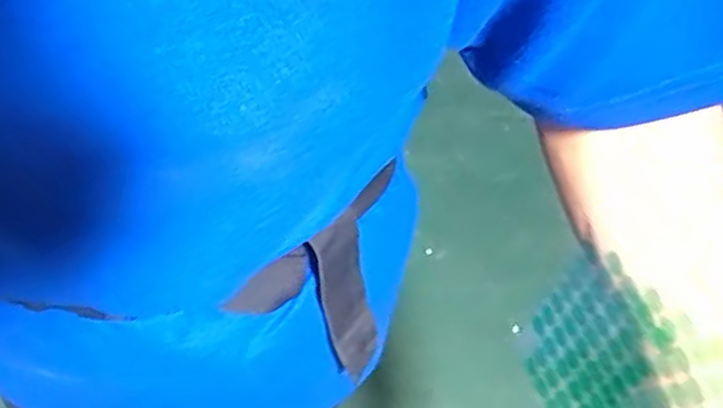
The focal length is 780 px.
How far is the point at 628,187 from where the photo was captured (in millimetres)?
345

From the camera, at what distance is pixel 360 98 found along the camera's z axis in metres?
0.259

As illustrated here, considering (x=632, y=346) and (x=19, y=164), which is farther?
(x=632, y=346)

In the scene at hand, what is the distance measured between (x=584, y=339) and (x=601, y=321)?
22 millimetres

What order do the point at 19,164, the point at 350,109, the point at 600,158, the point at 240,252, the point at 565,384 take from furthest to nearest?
the point at 565,384, the point at 600,158, the point at 240,252, the point at 350,109, the point at 19,164

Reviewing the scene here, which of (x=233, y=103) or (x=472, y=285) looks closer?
(x=233, y=103)

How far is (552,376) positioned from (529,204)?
1023 mm

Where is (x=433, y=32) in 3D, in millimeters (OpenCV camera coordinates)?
(21, -53, 252)

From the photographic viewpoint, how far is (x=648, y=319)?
1.135 ft

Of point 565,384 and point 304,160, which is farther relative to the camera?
point 565,384

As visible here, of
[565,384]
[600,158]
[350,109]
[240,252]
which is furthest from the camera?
[565,384]

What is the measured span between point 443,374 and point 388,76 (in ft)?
3.667

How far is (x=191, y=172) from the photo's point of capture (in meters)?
0.252

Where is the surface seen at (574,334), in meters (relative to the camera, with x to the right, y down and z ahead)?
(0.105, 0.066, 0.409)

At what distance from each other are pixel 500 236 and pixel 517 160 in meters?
0.144

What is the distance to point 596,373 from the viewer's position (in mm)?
399

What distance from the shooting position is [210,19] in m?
0.213

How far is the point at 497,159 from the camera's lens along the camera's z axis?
4.855 feet

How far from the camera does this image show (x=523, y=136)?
147.6 centimetres

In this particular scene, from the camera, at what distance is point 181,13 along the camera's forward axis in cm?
20.9

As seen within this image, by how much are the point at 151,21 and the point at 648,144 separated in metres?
0.225

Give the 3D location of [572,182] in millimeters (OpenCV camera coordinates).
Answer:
(94, -9, 375)
